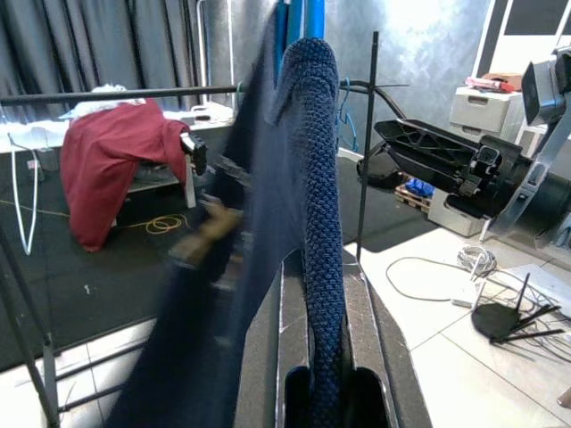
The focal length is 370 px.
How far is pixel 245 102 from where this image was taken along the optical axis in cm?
17.3

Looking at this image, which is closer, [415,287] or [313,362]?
[313,362]

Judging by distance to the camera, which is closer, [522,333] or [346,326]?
[346,326]

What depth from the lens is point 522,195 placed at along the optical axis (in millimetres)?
231

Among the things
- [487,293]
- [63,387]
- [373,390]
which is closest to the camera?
[373,390]

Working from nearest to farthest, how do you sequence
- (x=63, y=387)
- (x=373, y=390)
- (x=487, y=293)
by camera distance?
(x=373, y=390) → (x=63, y=387) → (x=487, y=293)

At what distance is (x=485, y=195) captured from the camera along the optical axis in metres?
0.250

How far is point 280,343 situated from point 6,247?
3.551 feet

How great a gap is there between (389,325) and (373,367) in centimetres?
1.1

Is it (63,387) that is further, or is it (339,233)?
(63,387)

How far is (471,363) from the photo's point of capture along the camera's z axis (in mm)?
1144

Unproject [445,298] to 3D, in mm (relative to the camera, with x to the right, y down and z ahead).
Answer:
(613, 336, 1403)

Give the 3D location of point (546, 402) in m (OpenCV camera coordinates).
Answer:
(0.750, 0.554, 1.044)

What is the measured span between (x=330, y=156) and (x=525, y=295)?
1670mm

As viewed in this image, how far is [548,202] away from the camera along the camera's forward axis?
233mm

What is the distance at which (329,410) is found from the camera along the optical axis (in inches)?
2.58

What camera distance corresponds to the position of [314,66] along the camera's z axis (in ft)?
0.291

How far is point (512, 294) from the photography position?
56.18 inches

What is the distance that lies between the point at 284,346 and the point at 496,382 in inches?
51.25

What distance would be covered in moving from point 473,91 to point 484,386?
1.126 m

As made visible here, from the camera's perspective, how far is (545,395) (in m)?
1.063

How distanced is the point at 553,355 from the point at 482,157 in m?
1.311

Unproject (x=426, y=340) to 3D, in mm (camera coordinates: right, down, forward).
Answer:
(468, 432, 1213)
